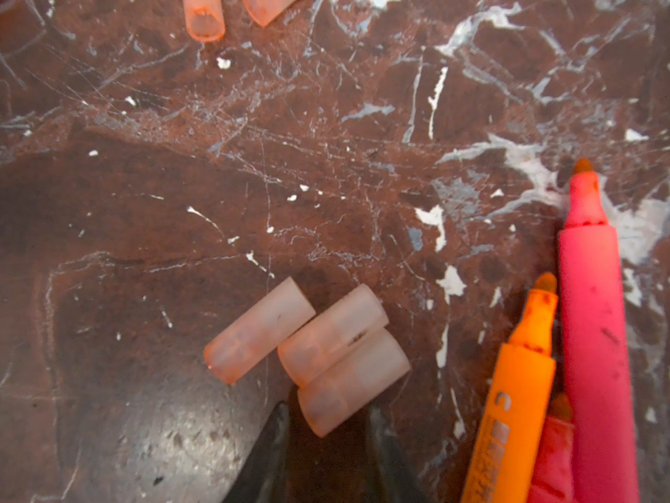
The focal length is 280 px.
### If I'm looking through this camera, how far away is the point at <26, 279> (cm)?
10.3 cm.

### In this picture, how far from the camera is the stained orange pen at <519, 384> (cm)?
9.0 cm.

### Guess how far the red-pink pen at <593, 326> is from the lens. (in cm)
9.3 cm.

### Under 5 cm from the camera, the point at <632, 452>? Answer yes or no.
No.

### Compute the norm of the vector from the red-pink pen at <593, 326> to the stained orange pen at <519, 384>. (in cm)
3.0 cm.

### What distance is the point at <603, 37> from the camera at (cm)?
12.8 cm.

